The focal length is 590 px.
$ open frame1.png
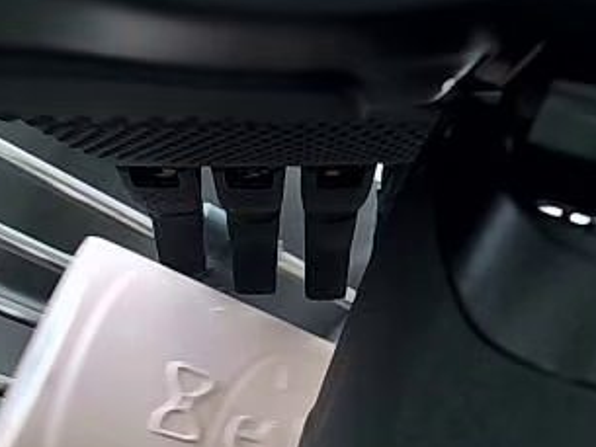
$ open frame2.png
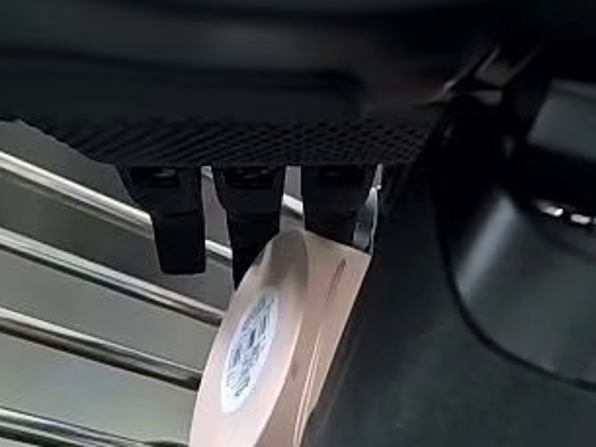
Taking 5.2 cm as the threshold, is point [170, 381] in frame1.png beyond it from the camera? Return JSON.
{"estimate": true}
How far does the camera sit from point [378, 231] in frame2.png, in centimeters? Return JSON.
{"estimate_cm": 7.8}
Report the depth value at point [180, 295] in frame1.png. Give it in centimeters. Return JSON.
{"estimate_cm": 13.0}
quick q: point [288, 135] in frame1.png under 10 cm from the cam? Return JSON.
{"estimate": true}
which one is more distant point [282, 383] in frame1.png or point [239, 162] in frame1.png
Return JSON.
{"estimate": "point [282, 383] in frame1.png"}
